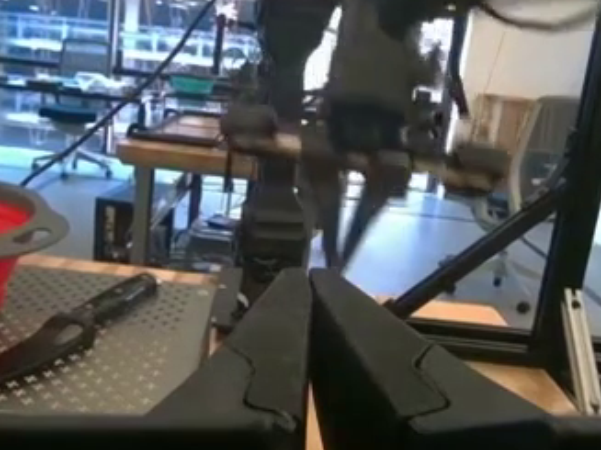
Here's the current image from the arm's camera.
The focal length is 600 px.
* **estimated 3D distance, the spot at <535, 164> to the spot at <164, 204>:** 2.04 metres
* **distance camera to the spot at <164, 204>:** 2.40 metres
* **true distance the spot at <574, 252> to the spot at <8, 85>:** 3.54 metres
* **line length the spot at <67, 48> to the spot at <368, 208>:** 3.86 metres
